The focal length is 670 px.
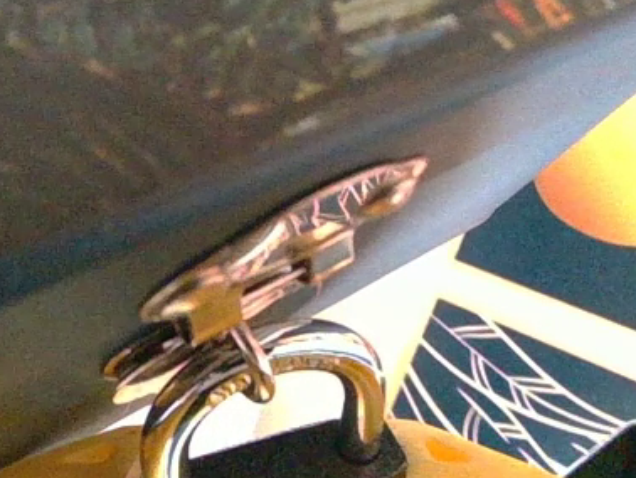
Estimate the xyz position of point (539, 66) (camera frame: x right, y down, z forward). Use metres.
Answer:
(0.022, -0.017, 0.068)

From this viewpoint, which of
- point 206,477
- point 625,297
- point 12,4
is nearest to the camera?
point 12,4

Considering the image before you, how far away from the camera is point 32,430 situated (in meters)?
0.072

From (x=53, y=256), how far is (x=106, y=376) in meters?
0.026

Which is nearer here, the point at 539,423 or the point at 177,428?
the point at 177,428

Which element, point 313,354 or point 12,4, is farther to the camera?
point 313,354

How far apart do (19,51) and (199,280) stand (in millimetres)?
25

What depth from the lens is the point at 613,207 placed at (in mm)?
666

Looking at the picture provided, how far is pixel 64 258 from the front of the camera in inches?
1.88

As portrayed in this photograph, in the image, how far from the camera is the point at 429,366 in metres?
0.696

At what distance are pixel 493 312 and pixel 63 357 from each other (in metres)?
0.659

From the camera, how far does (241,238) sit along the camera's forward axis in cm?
6.0

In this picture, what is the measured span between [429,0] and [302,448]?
0.053 metres

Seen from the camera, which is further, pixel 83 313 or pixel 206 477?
pixel 206 477

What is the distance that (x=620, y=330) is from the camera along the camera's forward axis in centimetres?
65.6

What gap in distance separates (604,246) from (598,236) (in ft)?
0.037

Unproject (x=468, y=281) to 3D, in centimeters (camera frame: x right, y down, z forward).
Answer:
(15.0, 4.3, 69.3)

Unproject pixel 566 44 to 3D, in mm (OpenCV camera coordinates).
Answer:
(25, -20, 70)

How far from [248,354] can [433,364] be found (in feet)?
2.123

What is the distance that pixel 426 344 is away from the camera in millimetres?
699

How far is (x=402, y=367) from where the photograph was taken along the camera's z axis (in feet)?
2.305

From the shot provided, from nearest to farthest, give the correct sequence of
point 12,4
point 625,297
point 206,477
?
point 12,4 < point 206,477 < point 625,297

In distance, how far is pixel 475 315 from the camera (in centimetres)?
68.9
